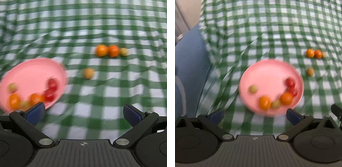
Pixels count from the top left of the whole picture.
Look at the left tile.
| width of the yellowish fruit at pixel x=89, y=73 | 2.9 centimetres. |
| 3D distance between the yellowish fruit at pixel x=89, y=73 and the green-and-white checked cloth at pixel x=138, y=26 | 32.8 centimetres. |
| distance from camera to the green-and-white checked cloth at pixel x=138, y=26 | 48.8 centimetres. |
